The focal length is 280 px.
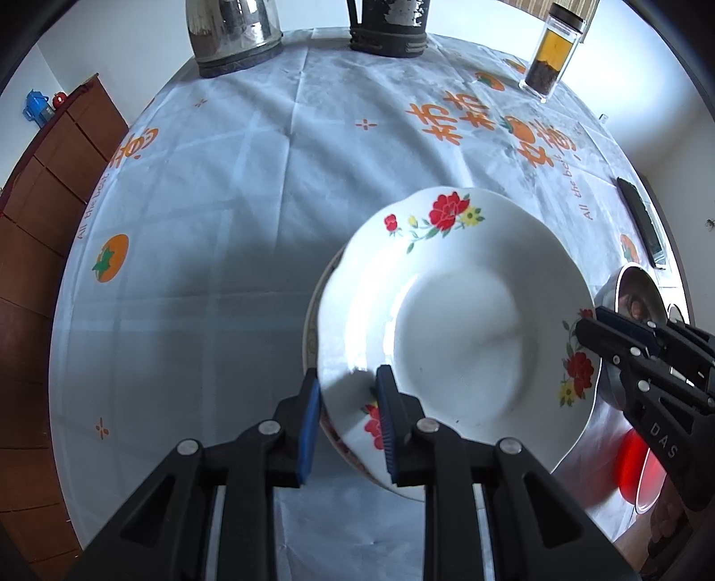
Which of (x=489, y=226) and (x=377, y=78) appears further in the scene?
(x=377, y=78)

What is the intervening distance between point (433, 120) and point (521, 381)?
27.1cm

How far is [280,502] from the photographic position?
142 mm

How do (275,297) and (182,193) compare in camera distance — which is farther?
(182,193)

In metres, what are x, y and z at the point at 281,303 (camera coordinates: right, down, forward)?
(-0.046, -0.001, 0.180)

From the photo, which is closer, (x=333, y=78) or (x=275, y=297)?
(x=275, y=297)

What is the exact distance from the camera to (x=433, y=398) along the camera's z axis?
0.136m

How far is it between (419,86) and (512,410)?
1.225 ft

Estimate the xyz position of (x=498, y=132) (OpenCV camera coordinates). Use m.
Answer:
(0.178, -0.207, 0.243)

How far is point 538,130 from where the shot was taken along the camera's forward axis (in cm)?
25.5

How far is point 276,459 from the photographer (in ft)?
0.220

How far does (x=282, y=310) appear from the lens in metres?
0.179

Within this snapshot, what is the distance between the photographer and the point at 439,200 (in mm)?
140

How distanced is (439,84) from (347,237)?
0.298 metres

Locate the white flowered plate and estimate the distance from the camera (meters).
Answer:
(455, 322), 0.148 meters

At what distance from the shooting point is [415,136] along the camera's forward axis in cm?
22.9

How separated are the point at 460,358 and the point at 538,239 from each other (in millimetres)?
93

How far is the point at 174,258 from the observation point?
0.625 feet
